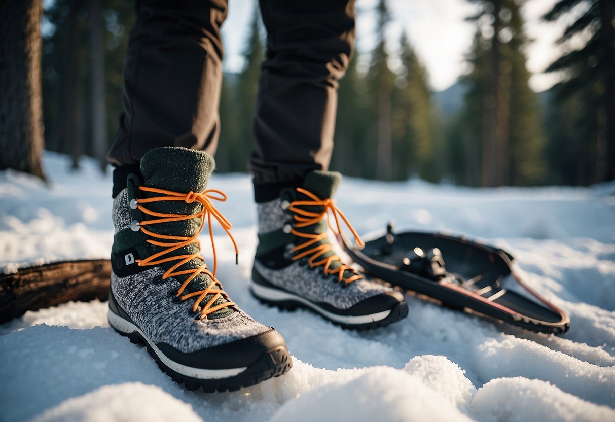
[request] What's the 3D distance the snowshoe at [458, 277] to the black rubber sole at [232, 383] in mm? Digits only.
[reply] 510
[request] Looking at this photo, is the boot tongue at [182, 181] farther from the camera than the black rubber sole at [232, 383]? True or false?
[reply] true
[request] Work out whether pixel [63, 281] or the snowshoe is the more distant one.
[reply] snowshoe
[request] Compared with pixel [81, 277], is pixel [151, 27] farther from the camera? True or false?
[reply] false
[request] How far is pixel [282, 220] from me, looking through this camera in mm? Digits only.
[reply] 707
